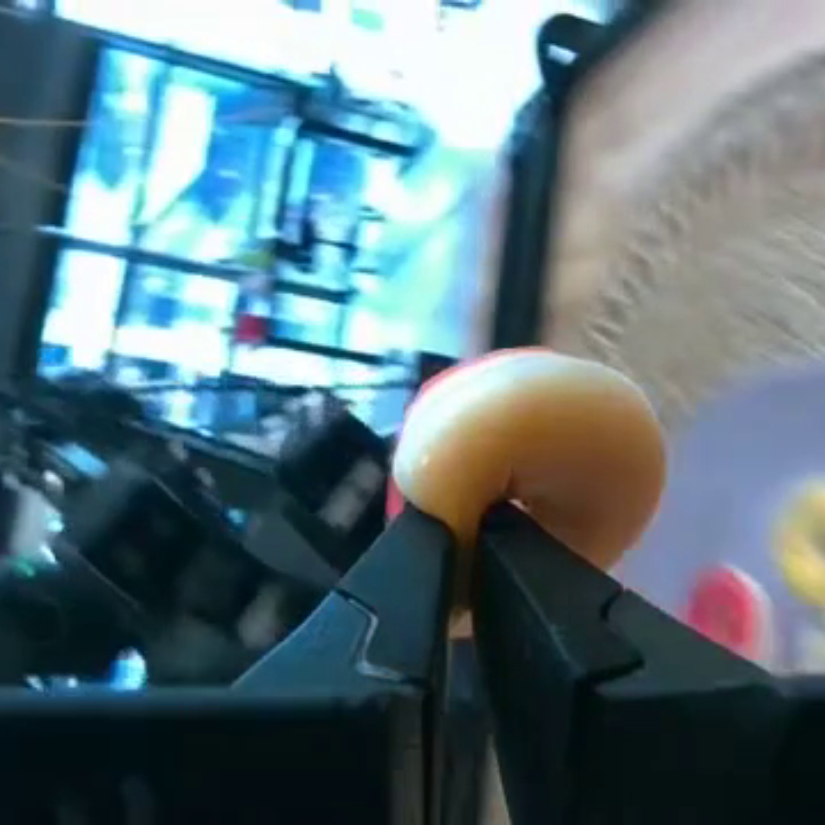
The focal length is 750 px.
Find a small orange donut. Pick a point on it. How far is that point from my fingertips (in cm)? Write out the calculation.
Where the fingertips would meet: at (471, 535), depth ≈ 10.9 cm
Small orange donut: at (532, 434), depth ≈ 9.9 cm
Forward = object depth - fingertip depth = 9.9 - 10.9 = -1.0 cm
Right of the fingertips ≈ 0.7 cm
Down from the fingertips ≈ -1.5 cm
Distance = √(forward² + right² + down²) = √((-1.0)² + 0.7² + (-1.5)²) = 1.9 cm
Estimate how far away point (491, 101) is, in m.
3.26
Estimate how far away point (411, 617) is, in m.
0.07
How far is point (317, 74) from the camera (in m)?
4.27
